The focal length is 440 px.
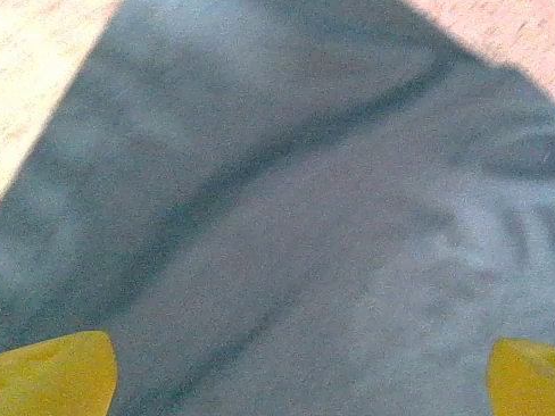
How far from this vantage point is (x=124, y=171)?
190 millimetres

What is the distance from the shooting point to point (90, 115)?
184mm

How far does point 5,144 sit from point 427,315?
0.736 ft

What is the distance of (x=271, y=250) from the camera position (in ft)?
0.707

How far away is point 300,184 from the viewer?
22.0 centimetres

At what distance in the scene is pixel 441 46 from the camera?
0.250 metres

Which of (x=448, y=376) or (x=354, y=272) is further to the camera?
(x=448, y=376)

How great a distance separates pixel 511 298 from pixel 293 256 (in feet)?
0.511

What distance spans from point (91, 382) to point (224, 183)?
0.127m

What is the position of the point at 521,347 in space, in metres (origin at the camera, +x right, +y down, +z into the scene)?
(0.046, 0.026, 0.081)

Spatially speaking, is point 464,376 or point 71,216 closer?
point 71,216

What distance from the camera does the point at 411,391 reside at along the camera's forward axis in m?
0.249

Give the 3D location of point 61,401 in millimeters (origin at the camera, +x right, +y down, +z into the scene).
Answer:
(-37, 33, 78)

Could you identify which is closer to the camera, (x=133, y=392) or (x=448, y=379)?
(x=133, y=392)

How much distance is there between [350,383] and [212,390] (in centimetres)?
7.5

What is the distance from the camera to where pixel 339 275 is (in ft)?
0.755

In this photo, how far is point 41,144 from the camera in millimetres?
178

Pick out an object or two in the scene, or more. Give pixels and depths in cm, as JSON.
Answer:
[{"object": "cloth", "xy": [305, 232], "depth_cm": 22.2}]
